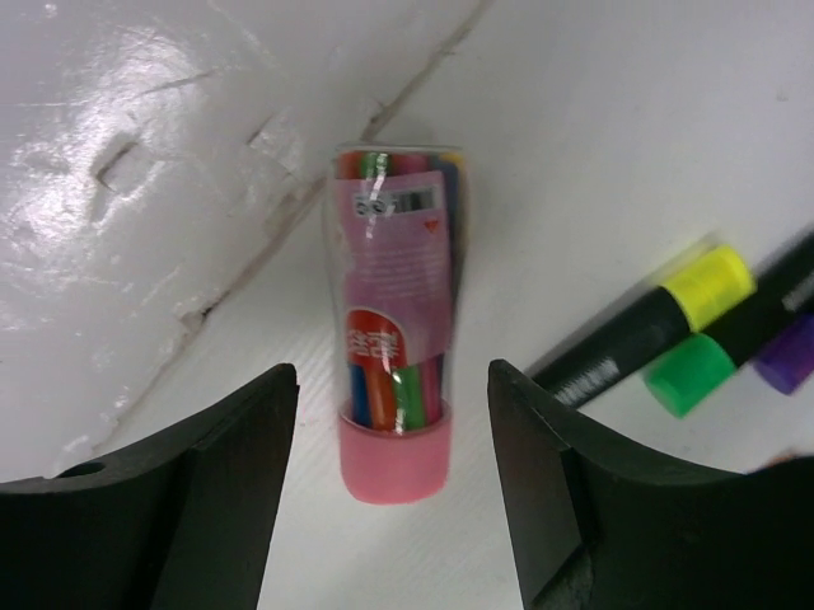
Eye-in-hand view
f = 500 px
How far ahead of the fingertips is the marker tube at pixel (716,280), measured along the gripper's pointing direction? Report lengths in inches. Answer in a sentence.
To be level with the marker tube at pixel (716,280), the gripper must still advance 2.4 inches.

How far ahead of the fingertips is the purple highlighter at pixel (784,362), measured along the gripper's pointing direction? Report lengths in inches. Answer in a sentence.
To be level with the purple highlighter at pixel (784,362), the gripper must still advance 1.8 inches.

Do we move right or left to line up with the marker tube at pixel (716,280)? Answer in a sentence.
Relative to my fingers, the marker tube at pixel (716,280) is on my right.

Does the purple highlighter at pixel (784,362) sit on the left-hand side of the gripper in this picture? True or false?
false

